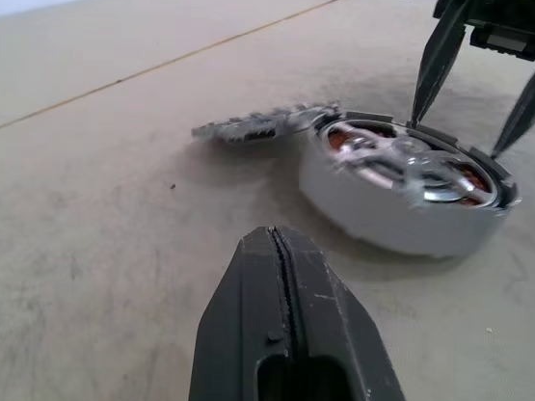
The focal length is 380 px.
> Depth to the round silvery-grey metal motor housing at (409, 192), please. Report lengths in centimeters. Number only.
13.7
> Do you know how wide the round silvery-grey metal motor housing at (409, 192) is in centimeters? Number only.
8.3
